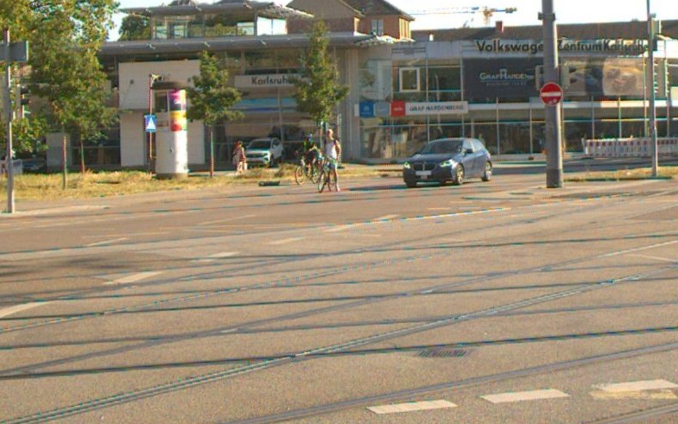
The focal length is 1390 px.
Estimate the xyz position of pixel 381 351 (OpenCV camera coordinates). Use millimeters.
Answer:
(314, 968, 10250)

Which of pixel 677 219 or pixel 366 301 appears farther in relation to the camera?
pixel 677 219

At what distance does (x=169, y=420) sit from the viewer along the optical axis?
7962 mm

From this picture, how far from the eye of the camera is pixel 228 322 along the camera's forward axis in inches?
478

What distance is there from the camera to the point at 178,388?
8.96 meters

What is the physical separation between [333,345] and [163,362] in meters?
1.28

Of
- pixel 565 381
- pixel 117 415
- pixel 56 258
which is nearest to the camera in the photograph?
pixel 117 415

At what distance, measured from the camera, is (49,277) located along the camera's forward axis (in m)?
17.0

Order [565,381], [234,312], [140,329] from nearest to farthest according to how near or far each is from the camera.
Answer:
[565,381] → [140,329] → [234,312]

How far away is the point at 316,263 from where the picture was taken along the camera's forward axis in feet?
57.9

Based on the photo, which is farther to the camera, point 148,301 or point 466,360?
point 148,301

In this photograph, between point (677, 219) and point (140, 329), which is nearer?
point (140, 329)

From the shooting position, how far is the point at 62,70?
4808 centimetres

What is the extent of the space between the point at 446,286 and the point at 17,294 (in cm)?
463

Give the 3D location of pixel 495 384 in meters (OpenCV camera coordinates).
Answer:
(0.98, 1.03, 8.77)

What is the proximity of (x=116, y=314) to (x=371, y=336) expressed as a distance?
306 cm

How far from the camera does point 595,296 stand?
13.1 metres

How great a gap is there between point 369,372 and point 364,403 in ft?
3.36

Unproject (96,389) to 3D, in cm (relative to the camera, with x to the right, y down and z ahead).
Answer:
(-152, 106, 899)

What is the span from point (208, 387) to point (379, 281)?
6312mm

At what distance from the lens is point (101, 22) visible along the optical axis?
6358 centimetres

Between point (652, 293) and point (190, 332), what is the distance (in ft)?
14.7

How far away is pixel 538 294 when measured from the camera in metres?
13.2
